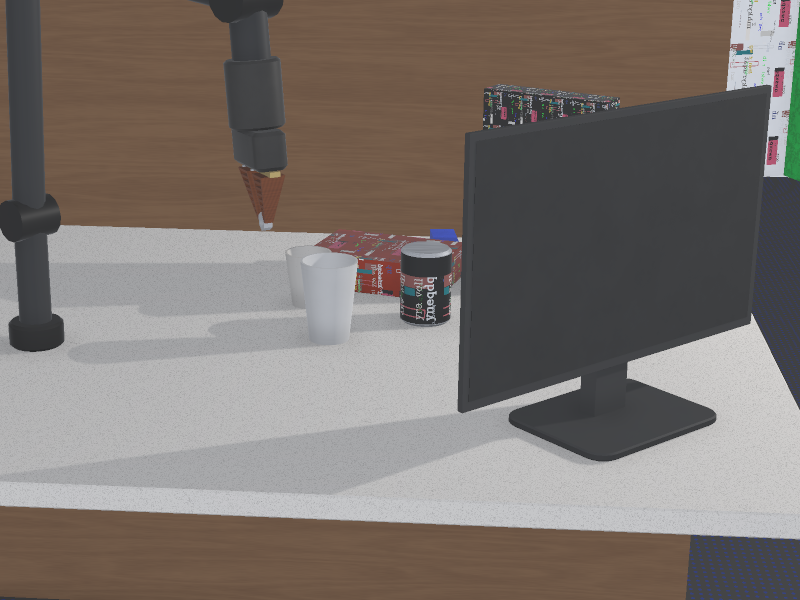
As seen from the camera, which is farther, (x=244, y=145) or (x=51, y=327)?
(x=51, y=327)

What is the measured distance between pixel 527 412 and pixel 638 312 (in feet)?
0.60

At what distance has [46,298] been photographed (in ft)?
6.81

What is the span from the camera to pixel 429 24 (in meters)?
2.67

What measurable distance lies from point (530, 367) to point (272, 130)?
0.40 m

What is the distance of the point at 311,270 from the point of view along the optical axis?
207.8 cm

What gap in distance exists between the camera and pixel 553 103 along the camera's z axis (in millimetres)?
2324

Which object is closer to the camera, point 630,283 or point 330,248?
point 630,283

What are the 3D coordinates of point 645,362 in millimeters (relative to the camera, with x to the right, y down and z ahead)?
(334, 85, 2067)

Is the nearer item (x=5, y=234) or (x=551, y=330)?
(x=551, y=330)

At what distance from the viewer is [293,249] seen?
2.29 m

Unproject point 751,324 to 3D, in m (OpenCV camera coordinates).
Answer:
(0.515, 0.036, 2.228)

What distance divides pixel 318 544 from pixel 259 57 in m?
1.52

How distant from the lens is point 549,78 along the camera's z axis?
105.74 inches

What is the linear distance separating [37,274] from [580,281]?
2.490 feet

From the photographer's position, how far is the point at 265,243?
2.60 meters

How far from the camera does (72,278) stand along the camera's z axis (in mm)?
2397

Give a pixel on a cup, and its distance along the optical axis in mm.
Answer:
[329, 295], 2085 mm
